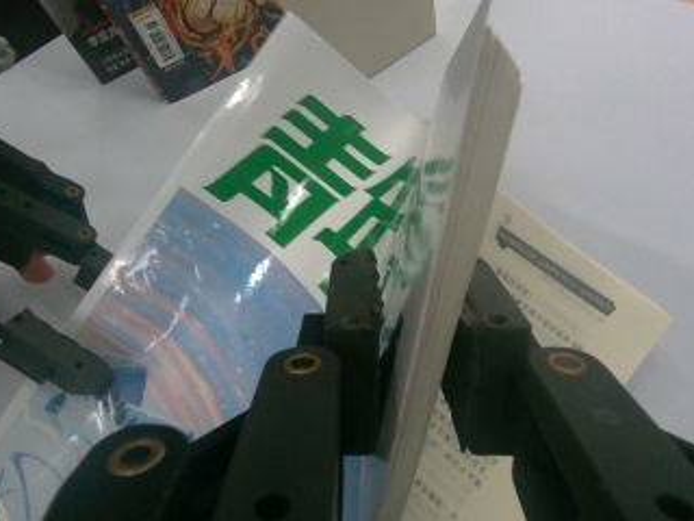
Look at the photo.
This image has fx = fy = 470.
Find the difference in distance from the camera, the spot at pixel (x=619, y=46) versus the spot at pixel (x=630, y=268).
A) 7.8 cm B) 16.6 cm
Answer: A)
Find the difference in distance from the camera, the spot at pixel (x=100, y=272) versus the spot at pixel (x=437, y=305).
A) 3.6 cm B) 5.6 cm C) 8.8 cm D) 13.9 cm
Answer: D)
Find the difference in distance from the camera, the spot at pixel (x=532, y=207) versus the spot at pixel (x=79, y=378).
A) 4.3 cm B) 9.5 cm C) 6.4 cm
Answer: C)
does the camera sit more than 12 cm from the spot at pixel (x=79, y=407)
A) No B) Yes
Answer: B)
Please give distance of the spot at pixel (x=79, y=407) from the spot at pixel (x=630, y=268).
A) 25.7 cm B) 12.3 cm
Answer: A)
Could you tell me how far apart the spot at pixel (x=437, y=305) and the spot at pixel (x=619, y=46) really are?
A) 3.9 cm B) 7.7 cm C) 30.9 cm D) 15.4 cm
Answer: C)
